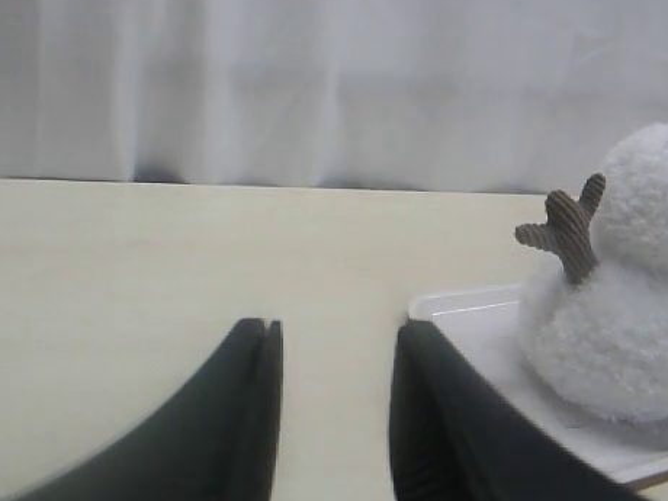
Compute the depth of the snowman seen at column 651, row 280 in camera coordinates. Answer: 40 cm
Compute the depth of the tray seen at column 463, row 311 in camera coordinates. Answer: 56 cm
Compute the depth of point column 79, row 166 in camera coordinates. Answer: 66 cm
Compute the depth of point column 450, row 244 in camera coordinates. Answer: 67 cm
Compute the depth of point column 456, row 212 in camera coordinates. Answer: 74 cm
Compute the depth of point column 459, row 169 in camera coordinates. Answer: 79 cm
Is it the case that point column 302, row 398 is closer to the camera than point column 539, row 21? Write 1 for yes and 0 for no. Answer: 1
